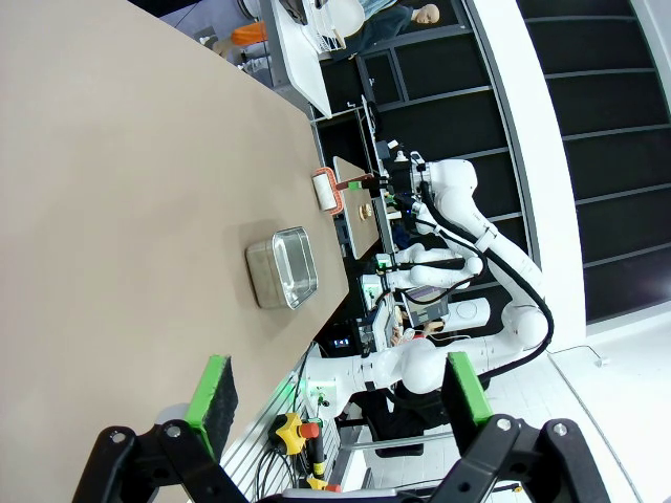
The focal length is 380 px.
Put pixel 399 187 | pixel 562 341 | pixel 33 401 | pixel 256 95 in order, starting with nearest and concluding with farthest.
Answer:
pixel 33 401, pixel 256 95, pixel 399 187, pixel 562 341

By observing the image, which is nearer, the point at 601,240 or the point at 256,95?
the point at 256,95

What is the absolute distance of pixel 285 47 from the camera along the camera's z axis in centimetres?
110.2

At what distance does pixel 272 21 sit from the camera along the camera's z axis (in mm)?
1062

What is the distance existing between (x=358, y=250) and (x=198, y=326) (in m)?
1.690

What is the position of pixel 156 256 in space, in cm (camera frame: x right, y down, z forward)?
(-19.3, -0.1, 38.3)

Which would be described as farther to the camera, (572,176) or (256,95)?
(572,176)

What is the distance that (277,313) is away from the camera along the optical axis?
66.3 centimetres

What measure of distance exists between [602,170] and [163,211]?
444.5 centimetres

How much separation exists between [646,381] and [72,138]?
424.0 cm

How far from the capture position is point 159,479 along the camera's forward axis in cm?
9.0

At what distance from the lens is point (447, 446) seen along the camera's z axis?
264.6 centimetres

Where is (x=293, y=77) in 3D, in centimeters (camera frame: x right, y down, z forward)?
(-13.4, -58.0, 112.7)

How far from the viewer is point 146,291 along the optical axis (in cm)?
35.5

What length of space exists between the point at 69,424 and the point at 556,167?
4.277 m

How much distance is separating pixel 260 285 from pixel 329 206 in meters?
0.537

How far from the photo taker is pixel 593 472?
73 mm

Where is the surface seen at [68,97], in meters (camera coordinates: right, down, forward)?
(-0.253, -0.151, 0.276)

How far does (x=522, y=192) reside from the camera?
145.33 inches

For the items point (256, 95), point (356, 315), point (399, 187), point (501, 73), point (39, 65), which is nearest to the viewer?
point (39, 65)

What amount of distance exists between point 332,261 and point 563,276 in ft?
11.881

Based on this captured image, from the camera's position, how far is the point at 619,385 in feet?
9.200

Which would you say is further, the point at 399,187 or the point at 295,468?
the point at 399,187
